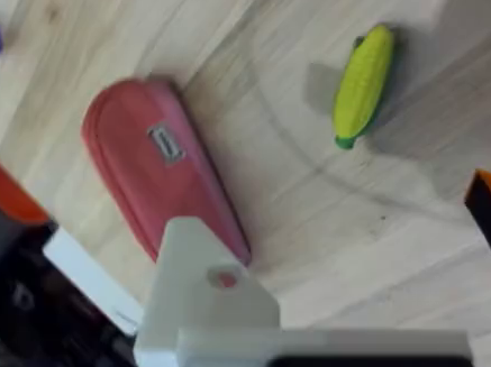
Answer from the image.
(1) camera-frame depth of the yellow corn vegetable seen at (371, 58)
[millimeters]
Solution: about 286 mm
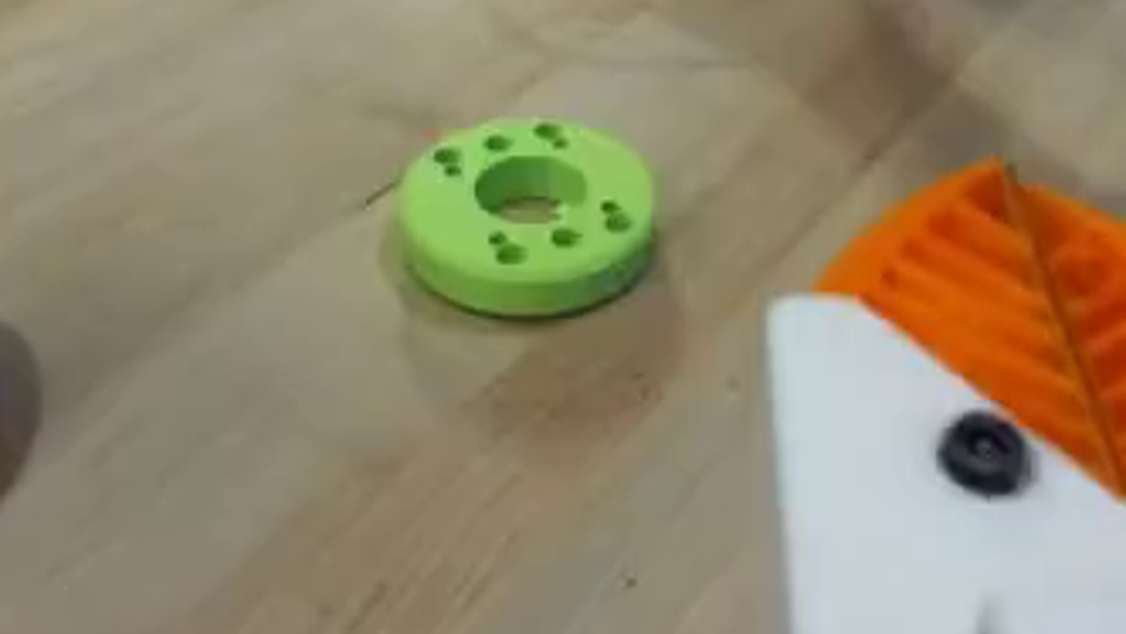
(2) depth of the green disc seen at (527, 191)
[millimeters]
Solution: about 439 mm
